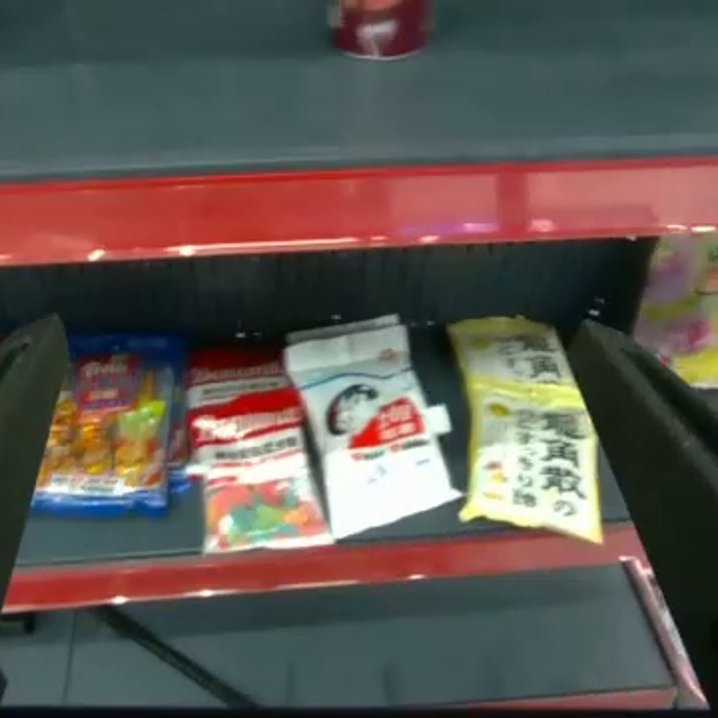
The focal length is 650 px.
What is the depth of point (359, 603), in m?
0.991
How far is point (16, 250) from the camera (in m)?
0.331
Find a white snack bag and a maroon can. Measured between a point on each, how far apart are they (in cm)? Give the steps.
White snack bag: at (369, 415), depth ≈ 68.1 cm
Maroon can: at (379, 42), depth ≈ 41.7 cm
Offset in the image plane ≈ 26.0 cm
Depth offset = 68.1 − 41.7 = 26.4 cm
Distance = √(offset in the image plane² + depth offset²) = √(26.0² + 26.4²) = 37.1 cm
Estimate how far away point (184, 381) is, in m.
0.754
